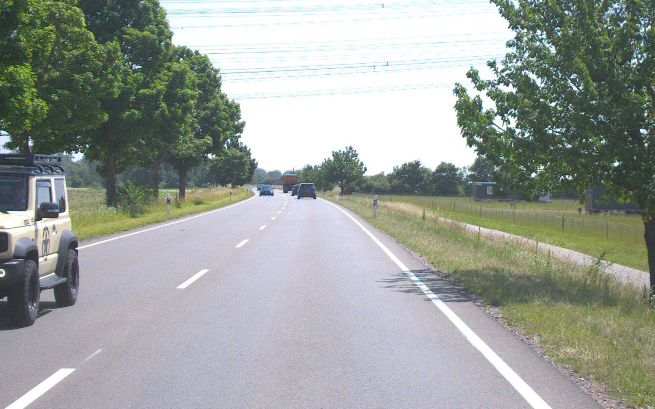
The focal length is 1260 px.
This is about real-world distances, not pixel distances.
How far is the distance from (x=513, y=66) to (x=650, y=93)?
9.44 ft

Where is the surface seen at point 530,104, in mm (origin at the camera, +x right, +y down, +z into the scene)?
(3376, -1646, 20921)

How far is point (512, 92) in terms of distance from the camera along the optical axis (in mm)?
21650

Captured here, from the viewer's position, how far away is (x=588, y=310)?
15.5 meters

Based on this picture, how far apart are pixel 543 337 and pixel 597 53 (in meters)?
7.12

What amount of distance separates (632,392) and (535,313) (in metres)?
5.42

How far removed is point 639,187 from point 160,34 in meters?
40.1

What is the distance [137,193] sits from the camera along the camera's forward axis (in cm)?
6236

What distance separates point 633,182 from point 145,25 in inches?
1630

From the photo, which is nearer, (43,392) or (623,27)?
(43,392)

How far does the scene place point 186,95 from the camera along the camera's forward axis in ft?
188

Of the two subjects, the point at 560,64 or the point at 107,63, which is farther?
the point at 107,63

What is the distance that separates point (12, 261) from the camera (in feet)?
46.4

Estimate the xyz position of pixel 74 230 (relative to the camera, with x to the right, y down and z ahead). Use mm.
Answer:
(-3068, 316, 15309)

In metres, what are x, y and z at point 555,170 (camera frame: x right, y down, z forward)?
(4.06, -0.61, 22.47)

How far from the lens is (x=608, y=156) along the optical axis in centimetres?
2022

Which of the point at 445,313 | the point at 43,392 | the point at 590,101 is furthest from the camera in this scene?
the point at 590,101

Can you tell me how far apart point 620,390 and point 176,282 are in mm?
10357

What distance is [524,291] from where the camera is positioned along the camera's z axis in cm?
1802

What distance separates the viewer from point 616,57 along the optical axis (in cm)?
1828

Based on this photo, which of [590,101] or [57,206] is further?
[590,101]

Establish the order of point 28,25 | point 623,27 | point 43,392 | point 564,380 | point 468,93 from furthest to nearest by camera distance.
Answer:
point 28,25
point 468,93
point 623,27
point 564,380
point 43,392

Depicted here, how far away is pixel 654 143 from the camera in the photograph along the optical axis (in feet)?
65.9
